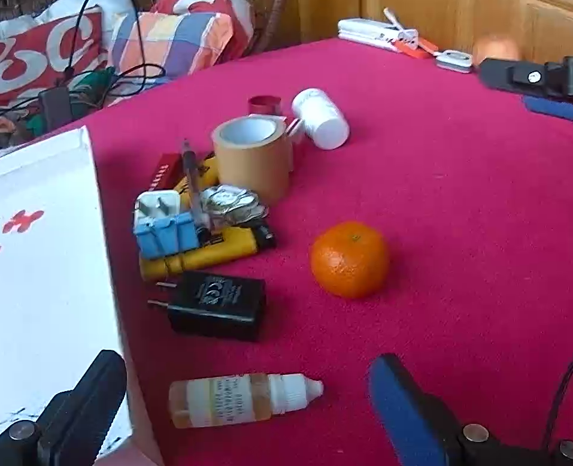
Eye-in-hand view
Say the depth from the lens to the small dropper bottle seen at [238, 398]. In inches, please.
Somewhere near 5.2in.
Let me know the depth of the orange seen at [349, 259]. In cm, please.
It's roughly 17.5cm from the lens.
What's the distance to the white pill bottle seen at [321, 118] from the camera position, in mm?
Its depth is about 295mm.
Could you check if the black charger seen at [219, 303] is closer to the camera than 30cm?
Yep.
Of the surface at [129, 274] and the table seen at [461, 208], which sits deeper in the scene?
The more distant is the table seen at [461, 208].
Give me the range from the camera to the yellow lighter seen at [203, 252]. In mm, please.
It's roughly 202mm from the lens.
